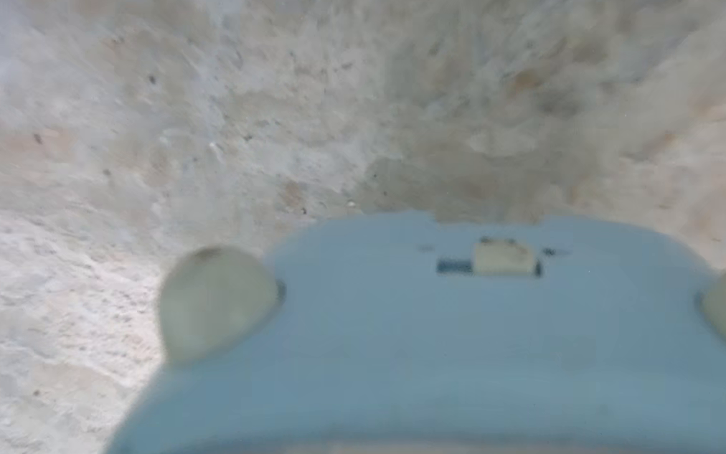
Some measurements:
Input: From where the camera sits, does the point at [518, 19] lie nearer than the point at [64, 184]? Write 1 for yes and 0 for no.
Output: 1
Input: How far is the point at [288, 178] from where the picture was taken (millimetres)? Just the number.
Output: 134
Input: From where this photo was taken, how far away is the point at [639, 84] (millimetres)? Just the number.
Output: 112
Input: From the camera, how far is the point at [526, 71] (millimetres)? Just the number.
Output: 116
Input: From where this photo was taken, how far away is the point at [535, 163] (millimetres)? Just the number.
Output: 121
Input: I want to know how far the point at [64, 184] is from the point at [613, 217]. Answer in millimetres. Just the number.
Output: 143
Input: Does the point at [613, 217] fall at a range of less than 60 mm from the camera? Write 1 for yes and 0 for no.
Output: 0
